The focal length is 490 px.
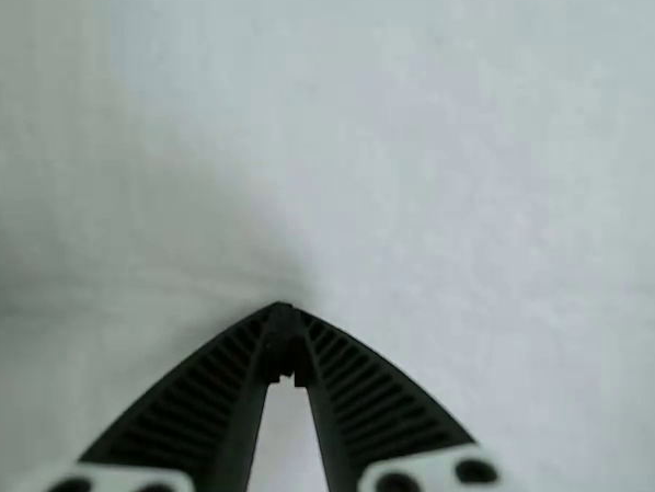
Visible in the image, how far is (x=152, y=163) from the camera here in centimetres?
11.5

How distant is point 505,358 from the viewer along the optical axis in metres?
0.13

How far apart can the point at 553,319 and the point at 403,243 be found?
44mm

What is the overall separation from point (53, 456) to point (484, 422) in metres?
0.12

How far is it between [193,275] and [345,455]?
61 mm

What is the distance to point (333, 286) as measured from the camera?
124 millimetres

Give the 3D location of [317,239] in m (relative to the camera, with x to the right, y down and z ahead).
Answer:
(-0.003, -0.002, 0.120)

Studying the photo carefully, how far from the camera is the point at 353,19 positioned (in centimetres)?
10.6

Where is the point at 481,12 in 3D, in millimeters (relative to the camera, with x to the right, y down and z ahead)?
(33, -49, 106)

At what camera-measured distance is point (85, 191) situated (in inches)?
4.57

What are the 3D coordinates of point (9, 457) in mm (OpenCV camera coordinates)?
(-87, 58, 134)

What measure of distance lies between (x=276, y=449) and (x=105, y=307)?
0.194 feet

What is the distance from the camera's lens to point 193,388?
0.09 m

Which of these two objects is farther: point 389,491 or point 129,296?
point 129,296

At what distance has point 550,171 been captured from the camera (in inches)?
4.58

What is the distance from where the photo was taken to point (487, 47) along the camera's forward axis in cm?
10.8

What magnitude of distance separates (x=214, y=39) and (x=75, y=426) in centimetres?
10.5

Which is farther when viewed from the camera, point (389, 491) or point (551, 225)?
point (551, 225)

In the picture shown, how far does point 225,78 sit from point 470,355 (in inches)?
3.57

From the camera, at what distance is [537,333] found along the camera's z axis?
0.13 metres
